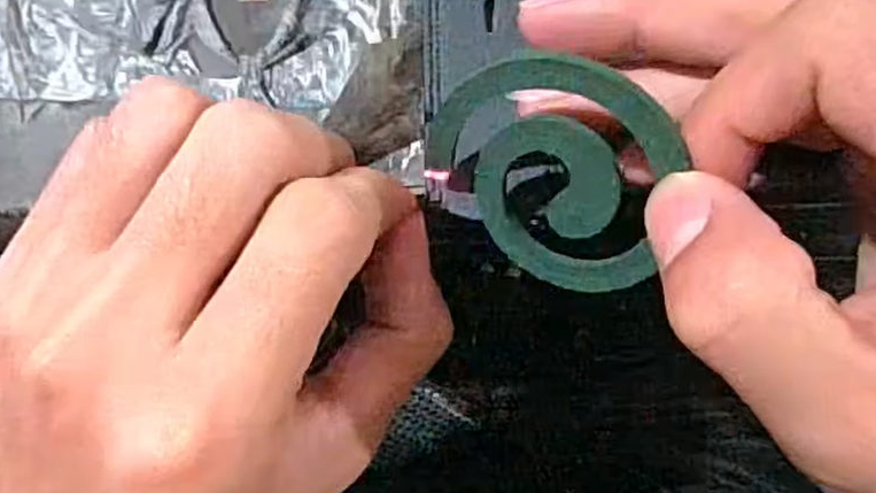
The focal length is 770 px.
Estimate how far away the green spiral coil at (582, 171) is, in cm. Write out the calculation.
Endpoints: (425, 164), (691, 164)
Actual size: about 5.5 cm
Size in pixels = 691 - 425 = 266 px
Distance = focal length * actual size / size in pixels = 770 * 5.5 / 266 = 15.9 cm
